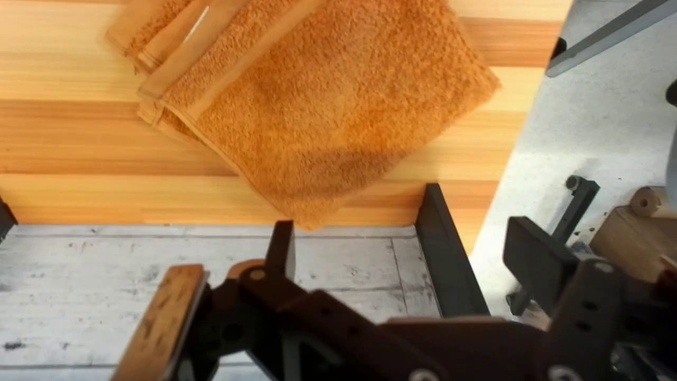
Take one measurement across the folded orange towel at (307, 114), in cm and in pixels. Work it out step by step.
True span ~ 20.8 cm
Edge pixels: (138, 114), (464, 114)
Span in pixels = 464 - 138 = 326 px
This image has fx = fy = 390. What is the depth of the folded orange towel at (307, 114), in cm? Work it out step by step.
Depth = focal length * true span / span in pixels = 390 * 20.8 / 326 = 24.9 cm
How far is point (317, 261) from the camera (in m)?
0.287
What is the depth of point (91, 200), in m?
0.296
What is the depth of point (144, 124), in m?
0.260
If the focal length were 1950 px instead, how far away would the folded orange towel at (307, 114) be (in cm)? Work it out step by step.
Depth = focal length * true span / span in pixels = 1950 * 20.8 / 326 = 124.4 cm
